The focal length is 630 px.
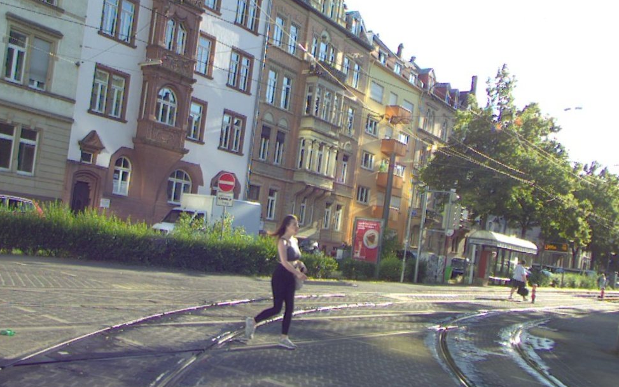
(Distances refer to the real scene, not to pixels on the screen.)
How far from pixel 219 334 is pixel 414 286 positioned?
69.9 feet

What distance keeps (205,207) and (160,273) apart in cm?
1400

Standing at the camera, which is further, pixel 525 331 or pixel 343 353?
pixel 525 331

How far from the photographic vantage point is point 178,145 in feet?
114

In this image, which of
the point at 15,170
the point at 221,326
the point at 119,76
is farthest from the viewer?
the point at 119,76

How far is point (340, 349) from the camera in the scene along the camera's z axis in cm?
942

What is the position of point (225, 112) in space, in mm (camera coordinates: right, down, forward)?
(-5296, -4832, 38999)

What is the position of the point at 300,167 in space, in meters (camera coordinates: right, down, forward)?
(-0.83, -1.94, 50.05)

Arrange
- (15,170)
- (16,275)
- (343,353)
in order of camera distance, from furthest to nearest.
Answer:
(15,170) > (16,275) > (343,353)

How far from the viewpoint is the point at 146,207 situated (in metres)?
33.8

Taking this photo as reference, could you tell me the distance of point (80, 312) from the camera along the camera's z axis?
911cm

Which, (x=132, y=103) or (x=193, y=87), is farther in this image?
(x=193, y=87)

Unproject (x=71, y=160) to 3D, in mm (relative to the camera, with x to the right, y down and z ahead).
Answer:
(-11664, -1611, 29659)

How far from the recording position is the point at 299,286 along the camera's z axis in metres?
8.84

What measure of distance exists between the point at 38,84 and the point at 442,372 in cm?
2508

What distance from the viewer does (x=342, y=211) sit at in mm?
52213

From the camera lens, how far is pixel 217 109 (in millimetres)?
38399

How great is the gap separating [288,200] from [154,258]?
26.7 m

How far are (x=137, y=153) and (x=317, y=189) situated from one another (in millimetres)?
17232

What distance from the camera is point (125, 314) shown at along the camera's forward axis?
9.68 metres

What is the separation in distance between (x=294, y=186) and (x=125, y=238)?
27.7 meters

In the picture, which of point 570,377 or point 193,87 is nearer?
point 570,377

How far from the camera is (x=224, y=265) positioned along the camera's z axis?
1989 cm
